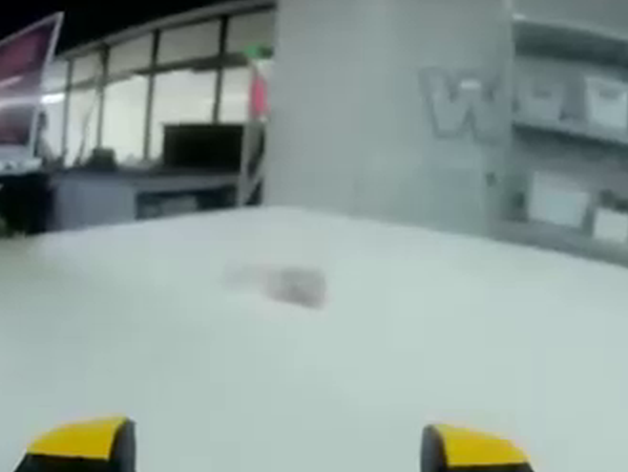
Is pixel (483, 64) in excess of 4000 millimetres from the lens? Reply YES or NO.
NO.
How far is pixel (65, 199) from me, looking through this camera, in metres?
2.240 metres.
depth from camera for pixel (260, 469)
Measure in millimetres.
184 millimetres.
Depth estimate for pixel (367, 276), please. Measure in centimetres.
57.6 centimetres.
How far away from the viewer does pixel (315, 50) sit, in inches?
108.6 inches.
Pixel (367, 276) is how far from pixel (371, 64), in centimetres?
247.8 centimetres.
